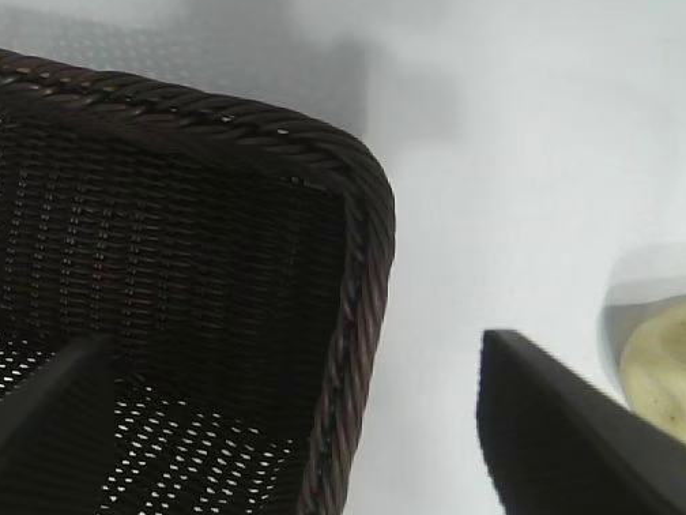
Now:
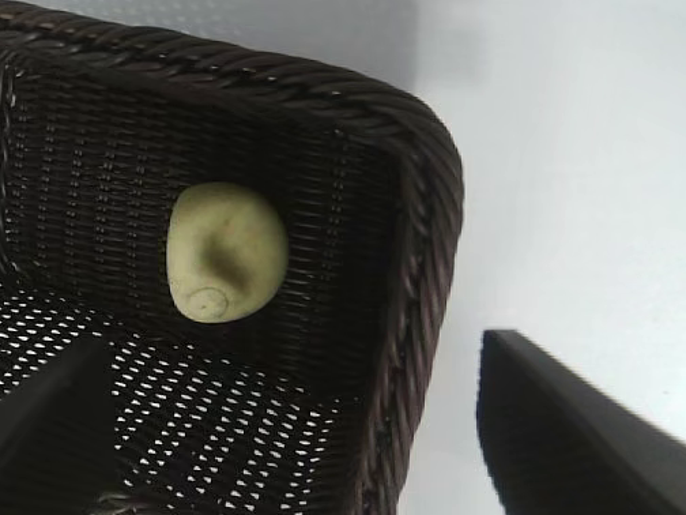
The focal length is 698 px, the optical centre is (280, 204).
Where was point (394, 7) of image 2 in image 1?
[345, 67]
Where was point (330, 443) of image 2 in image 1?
[280, 480]
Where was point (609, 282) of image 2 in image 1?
[542, 322]
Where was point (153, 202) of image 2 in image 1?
[118, 244]
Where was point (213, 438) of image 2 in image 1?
[166, 475]
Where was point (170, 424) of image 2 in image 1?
[125, 462]
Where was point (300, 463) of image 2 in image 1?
[251, 500]
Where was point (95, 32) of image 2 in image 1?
[68, 75]
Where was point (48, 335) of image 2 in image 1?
[8, 376]
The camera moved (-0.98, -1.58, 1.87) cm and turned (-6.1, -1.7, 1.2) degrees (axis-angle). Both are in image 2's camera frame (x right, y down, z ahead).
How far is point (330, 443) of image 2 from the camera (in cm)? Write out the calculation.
Match in image 1: (280, 480)
Lens distortion: small
With the camera's turn undone = (280, 480) rotated by (6.1, 1.7, -1.2) degrees = (305, 397)
Parallax in y = 397 - 443 = -46 px
Pixels from centre = 397 - 204 = 193 px
Depth = (focal length * move down - pixels from centre * move ahead) / parallax = (698 * (-1.58) - 193 * 1.87) / (-46) = (-1102.84 - 360.91) / (-46) = -1463.75 / (-46) = 31.8 cm
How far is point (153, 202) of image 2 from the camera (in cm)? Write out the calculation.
Match in image 1: (118, 244)
Lens distortion: small
With the camera's turn undone = (118, 244) rotated by (6.1, 1.7, -1.2) degrees = (140, 173)
Parallax in y = 173 - 202 = -29 px
Pixels from centre = 173 - 204 = -31 px
Depth = (focal length * move down - pixels from centre * move ahead) / parallax = (698 * (-1.58) - (-31) * 1.87) / (-29) = (-1102.84 - (-57.97)) / (-29) = -1044.87 / (-29) = 36.0 cm
